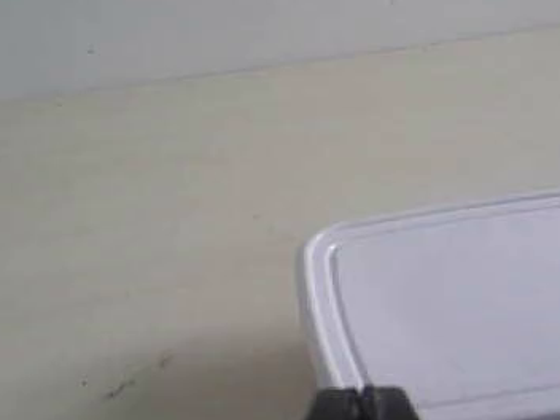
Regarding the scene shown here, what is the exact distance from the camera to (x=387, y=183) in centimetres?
50.5

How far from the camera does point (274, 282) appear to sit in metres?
0.429

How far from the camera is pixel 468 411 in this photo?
25.8cm

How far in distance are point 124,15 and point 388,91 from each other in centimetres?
21.3

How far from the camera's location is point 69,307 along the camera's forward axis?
42.7cm

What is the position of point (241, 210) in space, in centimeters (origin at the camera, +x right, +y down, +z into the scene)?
(-2.4, 0.1, 49.3)

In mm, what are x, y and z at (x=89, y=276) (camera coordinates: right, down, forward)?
(-106, 37, 450)

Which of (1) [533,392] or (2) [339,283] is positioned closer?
(1) [533,392]

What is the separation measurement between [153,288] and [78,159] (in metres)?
0.169

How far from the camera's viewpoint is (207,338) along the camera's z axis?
396 millimetres

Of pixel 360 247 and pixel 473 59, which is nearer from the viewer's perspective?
pixel 360 247

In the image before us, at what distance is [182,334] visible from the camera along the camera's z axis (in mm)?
400

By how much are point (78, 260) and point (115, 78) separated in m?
0.236

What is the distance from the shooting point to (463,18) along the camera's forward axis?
2.224 ft

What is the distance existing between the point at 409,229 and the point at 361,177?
16.7 cm

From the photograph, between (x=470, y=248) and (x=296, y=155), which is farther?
(x=296, y=155)

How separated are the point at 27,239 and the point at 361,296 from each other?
0.828 ft

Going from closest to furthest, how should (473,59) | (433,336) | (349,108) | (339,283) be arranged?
(433,336) → (339,283) → (349,108) → (473,59)

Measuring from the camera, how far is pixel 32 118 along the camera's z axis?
0.630 m

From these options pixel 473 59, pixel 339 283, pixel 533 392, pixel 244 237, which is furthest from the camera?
pixel 473 59

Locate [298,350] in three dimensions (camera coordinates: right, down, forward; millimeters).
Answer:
(9, 69, 382)

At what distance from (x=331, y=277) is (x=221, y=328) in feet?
0.321

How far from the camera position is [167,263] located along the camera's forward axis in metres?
0.454
